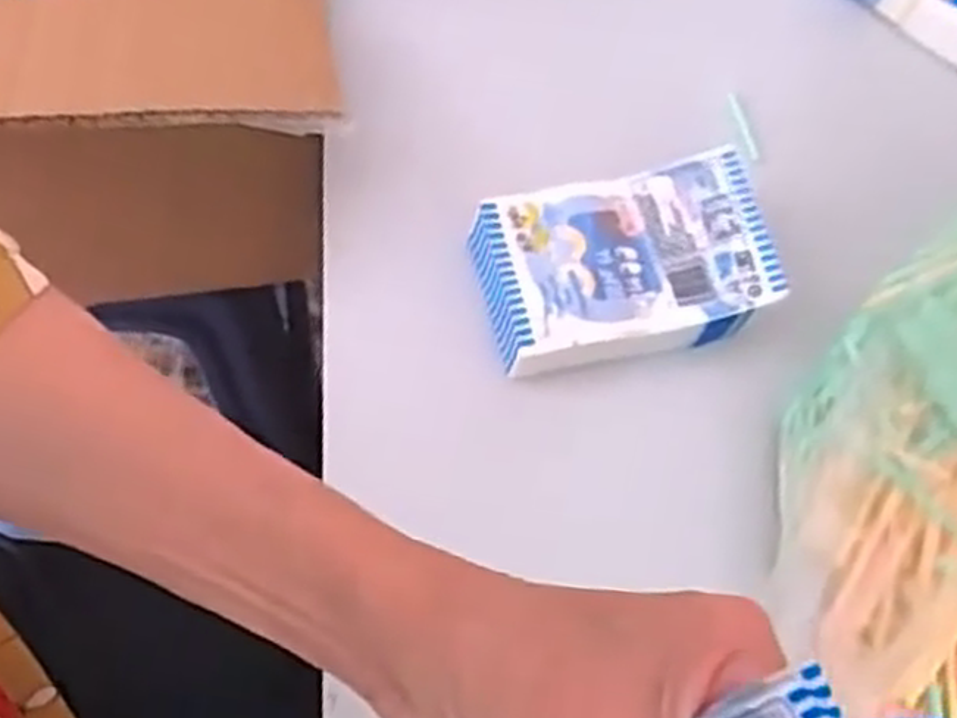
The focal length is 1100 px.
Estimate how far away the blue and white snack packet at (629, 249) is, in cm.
42.4
